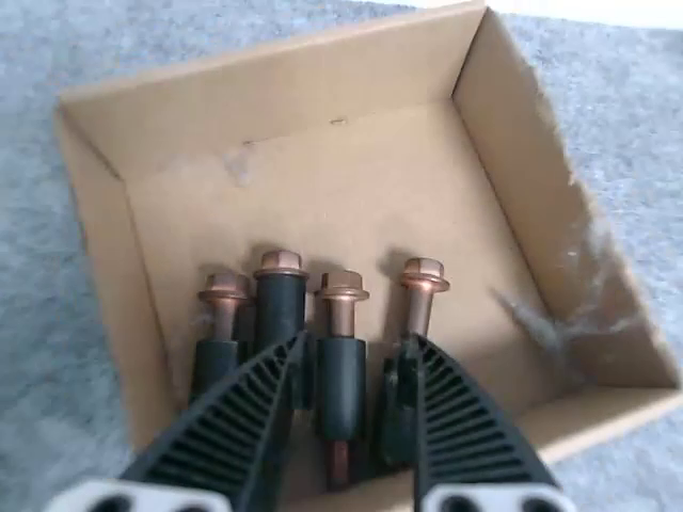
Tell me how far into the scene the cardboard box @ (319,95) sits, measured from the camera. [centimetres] I'd say 19.9cm.
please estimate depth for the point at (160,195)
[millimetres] It's roughly 199mm from the lens.
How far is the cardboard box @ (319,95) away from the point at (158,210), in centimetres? About 8.1cm, straight-line.
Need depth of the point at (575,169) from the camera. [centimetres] Roughly 16.4cm from the viewpoint.
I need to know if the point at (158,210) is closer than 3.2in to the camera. no
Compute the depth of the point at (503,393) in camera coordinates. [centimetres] 18.6cm.
